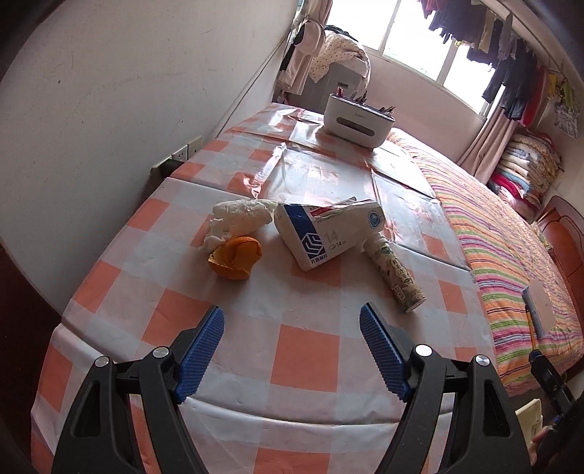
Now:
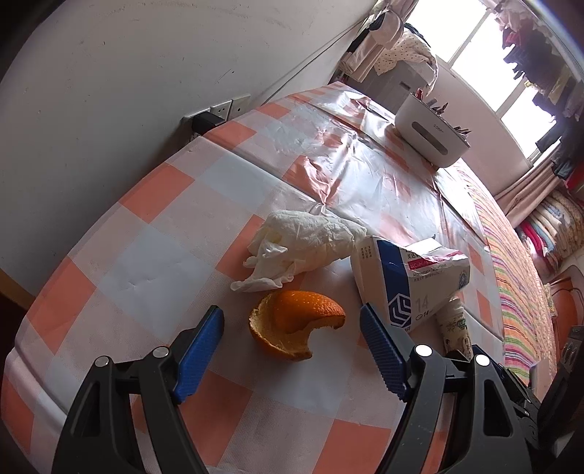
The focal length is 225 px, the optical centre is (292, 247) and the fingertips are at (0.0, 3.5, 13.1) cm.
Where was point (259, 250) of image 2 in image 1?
[210, 226]
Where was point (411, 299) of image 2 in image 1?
[320, 235]
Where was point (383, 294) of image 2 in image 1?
[296, 236]
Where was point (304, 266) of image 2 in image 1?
[238, 229]
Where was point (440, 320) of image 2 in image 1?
[369, 253]
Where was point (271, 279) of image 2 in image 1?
[216, 236]
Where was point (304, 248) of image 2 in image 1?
[233, 217]
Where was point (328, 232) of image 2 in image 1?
[246, 206]
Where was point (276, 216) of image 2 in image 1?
[215, 205]
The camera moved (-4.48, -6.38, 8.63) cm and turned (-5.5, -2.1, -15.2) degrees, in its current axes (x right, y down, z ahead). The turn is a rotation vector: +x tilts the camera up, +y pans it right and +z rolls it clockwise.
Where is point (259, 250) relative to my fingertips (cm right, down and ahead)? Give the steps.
Same point in image 1: (210, 226)
Lens distortion: too large to triangulate
Depth by eye ≈ 12.8 cm
Right of the camera = (x - centre x) · depth / focal length = (259 - 292) · 12.8 / 225 = -1.9 cm
Down from the camera = (y - centre y) · depth / focal length = (250 - 247) · 12.8 / 225 = 0.2 cm
From the fingertips = (right, down, depth) - fingertips = (-1.9, 0.2, 12.8) - (0.0, 3.5, 13.1) = (-1.9, -3.3, -0.3) cm
Would the fingertips close on that exact spot? no
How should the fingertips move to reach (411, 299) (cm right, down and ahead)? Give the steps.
Same point in image 1: (320, 235)
Lens distortion: too large to triangulate
Depth by eye ≈ 14.5 cm
Right of the camera ≈ 8.8 cm
Down from the camera ≈ 3.8 cm
From the fingertips = (right, down, depth) - fingertips = (8.8, 3.8, 14.5) - (0.0, 3.5, 13.1) = (8.8, 0.3, 1.4) cm
Would the fingertips close on that exact spot? no
